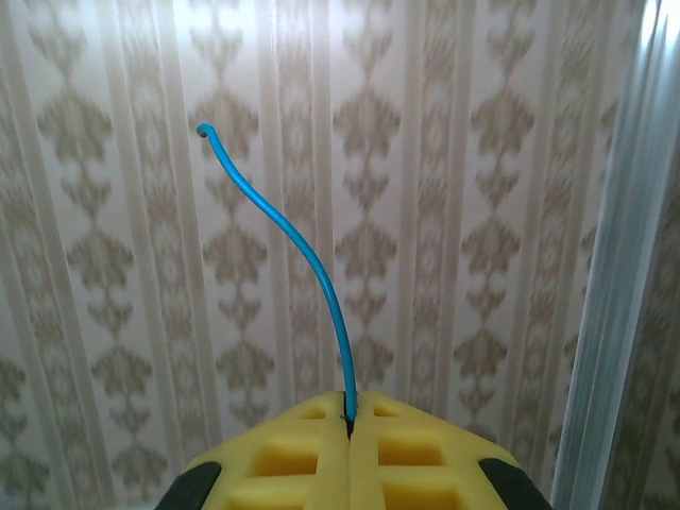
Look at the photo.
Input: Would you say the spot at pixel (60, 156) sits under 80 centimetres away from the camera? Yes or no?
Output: Yes
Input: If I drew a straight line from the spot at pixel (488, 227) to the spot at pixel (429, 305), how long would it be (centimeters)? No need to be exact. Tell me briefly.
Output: Estimated: 11 centimetres.
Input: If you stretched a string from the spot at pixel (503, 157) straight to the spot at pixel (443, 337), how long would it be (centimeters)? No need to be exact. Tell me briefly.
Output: 21 centimetres
